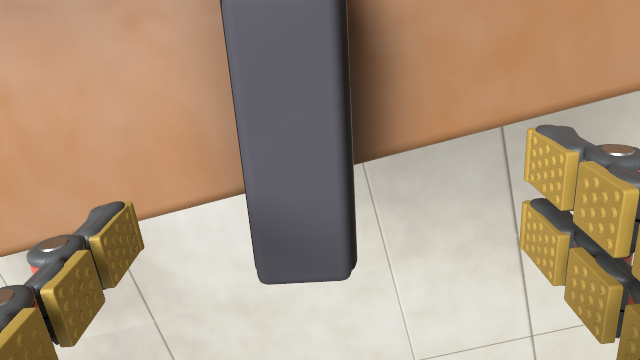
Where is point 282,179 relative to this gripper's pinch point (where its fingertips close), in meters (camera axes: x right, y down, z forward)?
(-0.019, -0.009, 0.038)

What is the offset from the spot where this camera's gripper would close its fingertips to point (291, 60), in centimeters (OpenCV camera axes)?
(-1.4, -5.5, 2.0)

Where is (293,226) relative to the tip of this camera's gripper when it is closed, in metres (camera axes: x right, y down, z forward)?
(-0.015, 0.012, 0.047)

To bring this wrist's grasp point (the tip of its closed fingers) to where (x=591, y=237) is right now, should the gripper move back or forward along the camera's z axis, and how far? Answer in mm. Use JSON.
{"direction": "back", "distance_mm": 43}

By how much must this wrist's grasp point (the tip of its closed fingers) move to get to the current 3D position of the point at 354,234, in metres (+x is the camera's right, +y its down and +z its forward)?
(0.014, 0.017, 0.067)

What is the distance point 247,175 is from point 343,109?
0.162 ft

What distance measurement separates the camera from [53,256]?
0.438 feet

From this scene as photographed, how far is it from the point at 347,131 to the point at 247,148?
0.04m

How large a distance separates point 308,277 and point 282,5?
0.391 ft

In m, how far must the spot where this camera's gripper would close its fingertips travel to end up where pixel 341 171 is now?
0.04

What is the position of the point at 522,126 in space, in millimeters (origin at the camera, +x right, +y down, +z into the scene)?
(425, -112, 1021)

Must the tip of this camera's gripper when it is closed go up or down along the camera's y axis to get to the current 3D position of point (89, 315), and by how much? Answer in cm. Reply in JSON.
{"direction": "down", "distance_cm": 2.8}

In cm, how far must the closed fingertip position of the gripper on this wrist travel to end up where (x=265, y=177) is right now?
4.7

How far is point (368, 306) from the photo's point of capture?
119.3 centimetres

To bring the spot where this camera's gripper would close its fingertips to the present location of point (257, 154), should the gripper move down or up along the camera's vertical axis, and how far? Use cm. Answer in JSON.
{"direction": "up", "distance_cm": 2.0}

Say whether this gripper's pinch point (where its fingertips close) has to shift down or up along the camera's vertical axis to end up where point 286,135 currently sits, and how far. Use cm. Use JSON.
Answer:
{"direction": "up", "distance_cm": 2.7}

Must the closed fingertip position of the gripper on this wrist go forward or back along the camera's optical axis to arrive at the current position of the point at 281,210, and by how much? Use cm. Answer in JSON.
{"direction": "forward", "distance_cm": 4.4}

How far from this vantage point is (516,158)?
41.24 inches

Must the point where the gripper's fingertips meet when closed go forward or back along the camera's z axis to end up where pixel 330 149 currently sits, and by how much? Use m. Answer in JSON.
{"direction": "forward", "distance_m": 0.033}

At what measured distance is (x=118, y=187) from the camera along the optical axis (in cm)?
25.6
